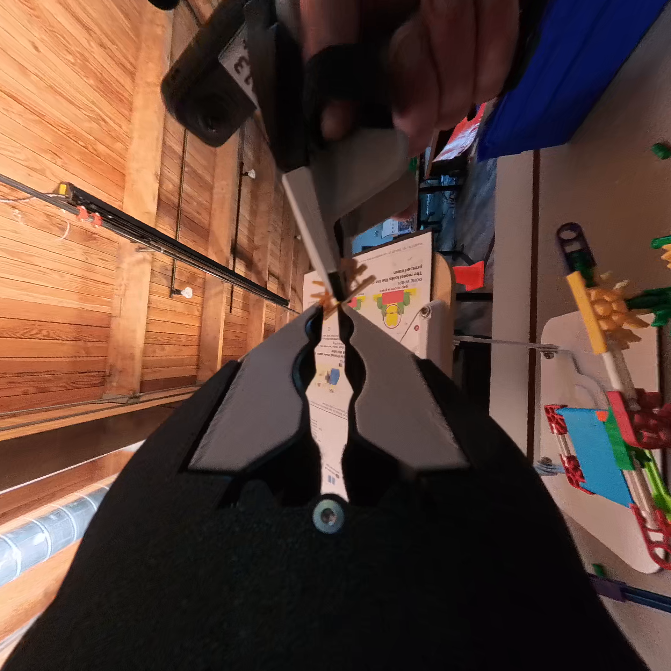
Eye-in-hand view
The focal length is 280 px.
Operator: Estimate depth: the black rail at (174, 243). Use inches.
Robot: Maybe 104.8 in.
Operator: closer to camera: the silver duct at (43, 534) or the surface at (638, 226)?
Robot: The surface at (638, 226), by the look of it.
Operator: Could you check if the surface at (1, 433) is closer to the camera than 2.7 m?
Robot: Yes.
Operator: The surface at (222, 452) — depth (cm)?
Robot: 6.6 cm, roughly.
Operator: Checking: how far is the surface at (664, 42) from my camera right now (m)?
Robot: That's 0.233 m.
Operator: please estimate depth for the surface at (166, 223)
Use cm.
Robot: Around 315.0 cm.
